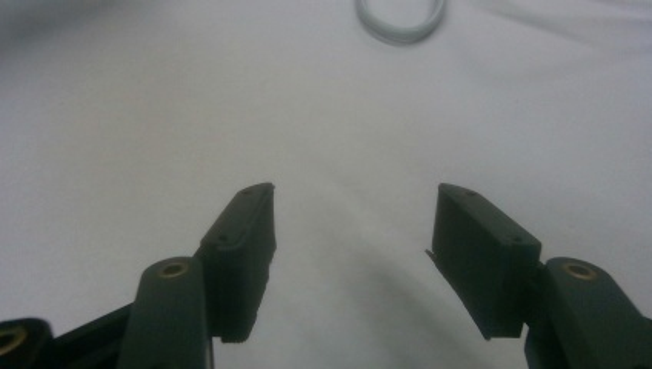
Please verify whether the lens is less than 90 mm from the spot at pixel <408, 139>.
No
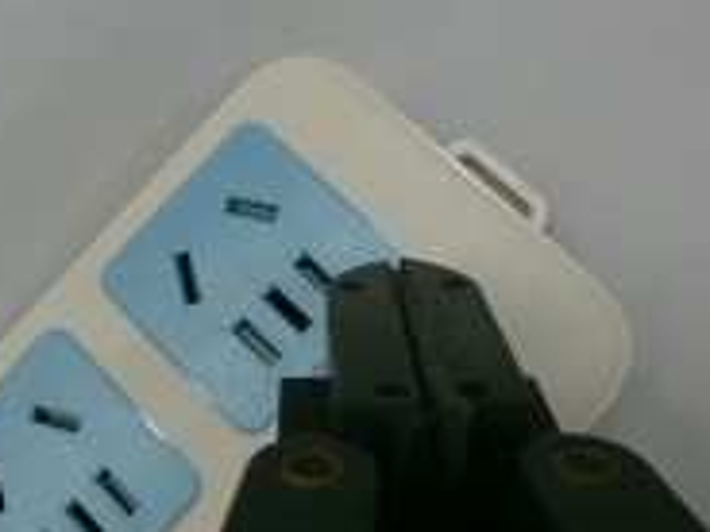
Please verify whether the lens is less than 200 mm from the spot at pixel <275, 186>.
Yes
